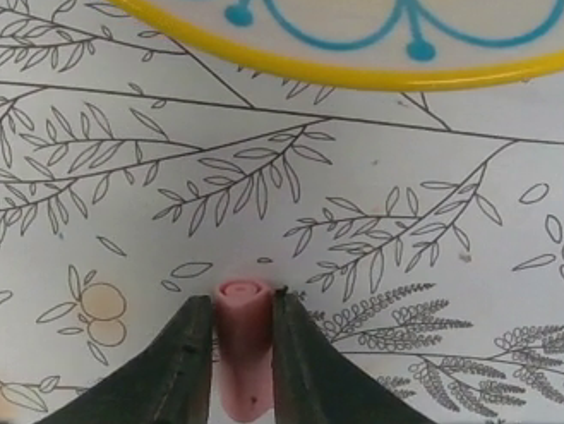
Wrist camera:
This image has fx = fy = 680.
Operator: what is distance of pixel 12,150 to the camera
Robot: approx. 13.8cm
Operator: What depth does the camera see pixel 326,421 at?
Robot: approx. 7.9cm
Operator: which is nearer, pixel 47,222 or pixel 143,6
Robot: pixel 143,6
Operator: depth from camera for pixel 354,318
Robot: approx. 15.4cm
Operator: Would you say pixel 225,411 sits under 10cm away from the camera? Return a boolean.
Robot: false
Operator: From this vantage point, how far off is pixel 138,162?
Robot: approx. 13.9cm
